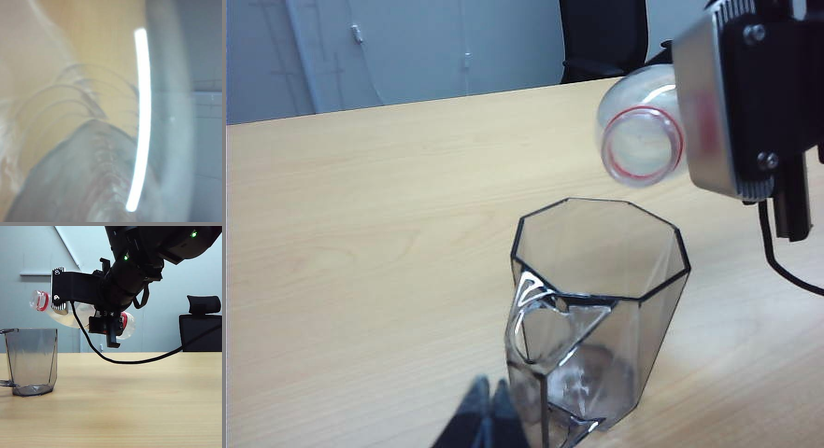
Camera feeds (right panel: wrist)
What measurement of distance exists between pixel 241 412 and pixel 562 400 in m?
0.180

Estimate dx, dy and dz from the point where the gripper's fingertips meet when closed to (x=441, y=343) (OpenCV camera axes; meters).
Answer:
(-0.050, 0.039, 0.181)

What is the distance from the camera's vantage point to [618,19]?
1662 mm

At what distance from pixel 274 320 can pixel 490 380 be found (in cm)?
15.9

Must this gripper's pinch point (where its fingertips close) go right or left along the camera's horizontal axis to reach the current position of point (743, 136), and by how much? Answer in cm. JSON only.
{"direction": "right", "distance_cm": 9.0}

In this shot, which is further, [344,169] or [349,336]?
[344,169]

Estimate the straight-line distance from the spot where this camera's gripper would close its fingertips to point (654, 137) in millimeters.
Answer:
131

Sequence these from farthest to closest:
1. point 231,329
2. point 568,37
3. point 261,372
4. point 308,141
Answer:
point 568,37
point 308,141
point 231,329
point 261,372

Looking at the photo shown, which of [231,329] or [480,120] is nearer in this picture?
[231,329]

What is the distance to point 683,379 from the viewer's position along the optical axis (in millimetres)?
253

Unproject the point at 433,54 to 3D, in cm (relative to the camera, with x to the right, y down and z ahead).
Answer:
(-41.1, -71.0, 177.0)

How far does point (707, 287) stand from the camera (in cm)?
31.9

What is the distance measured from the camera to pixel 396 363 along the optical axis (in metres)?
0.263

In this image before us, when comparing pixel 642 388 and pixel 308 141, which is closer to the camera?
pixel 642 388

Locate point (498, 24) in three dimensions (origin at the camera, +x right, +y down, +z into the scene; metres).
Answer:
(-0.146, -0.855, 1.806)

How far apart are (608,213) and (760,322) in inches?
5.96

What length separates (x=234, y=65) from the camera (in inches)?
59.79

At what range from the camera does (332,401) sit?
242 mm

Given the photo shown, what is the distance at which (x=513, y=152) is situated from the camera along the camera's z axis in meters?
0.524

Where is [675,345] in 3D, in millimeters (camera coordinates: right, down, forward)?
(92, 78, 273)

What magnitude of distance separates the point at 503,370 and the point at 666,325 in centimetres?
11.3

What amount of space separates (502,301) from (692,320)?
5.22 inches

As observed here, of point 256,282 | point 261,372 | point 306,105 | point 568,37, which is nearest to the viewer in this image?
point 261,372

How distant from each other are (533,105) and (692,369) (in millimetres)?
513

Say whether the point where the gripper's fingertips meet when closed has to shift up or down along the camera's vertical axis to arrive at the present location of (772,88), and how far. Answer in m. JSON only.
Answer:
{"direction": "up", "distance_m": 0.090}

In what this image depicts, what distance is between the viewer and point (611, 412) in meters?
0.215

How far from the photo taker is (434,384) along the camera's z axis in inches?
9.85
